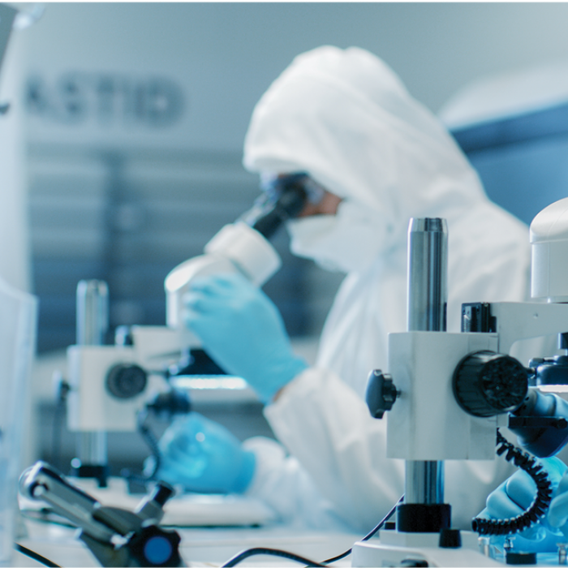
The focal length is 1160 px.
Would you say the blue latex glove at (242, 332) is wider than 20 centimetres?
nope

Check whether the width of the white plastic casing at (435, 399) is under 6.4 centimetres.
nope

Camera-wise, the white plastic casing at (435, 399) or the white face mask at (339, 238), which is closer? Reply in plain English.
The white plastic casing, by the look of it.

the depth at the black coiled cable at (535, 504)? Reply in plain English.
Looks like 85.1 centimetres.

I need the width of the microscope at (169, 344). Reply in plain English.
20.6 centimetres, roughly.

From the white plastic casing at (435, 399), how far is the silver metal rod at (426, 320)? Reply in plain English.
It's about 5.8 centimetres.

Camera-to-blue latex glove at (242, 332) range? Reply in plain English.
I'd estimate 138.7 centimetres.

